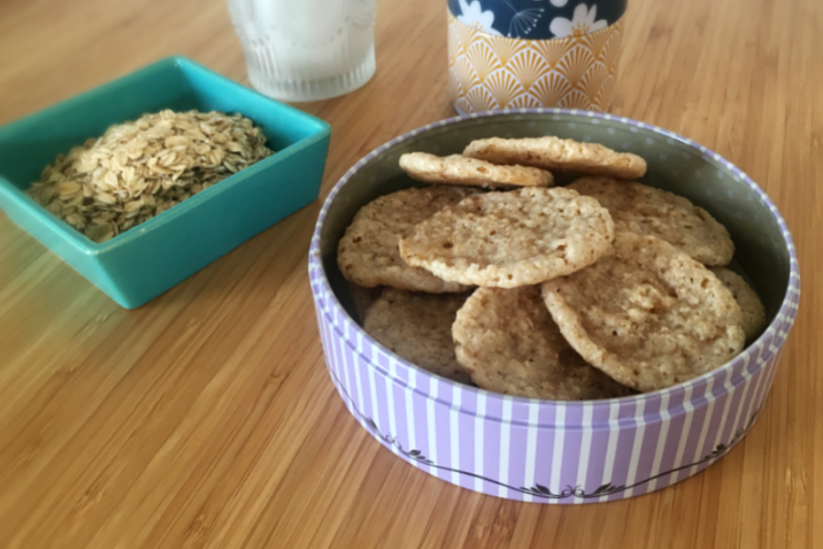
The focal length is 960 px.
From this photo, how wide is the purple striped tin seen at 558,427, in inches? About 6.8in.
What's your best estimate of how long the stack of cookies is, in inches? About 6.7in.
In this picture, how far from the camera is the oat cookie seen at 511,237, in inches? About 15.1in.
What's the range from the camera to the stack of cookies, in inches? About 14.1in.
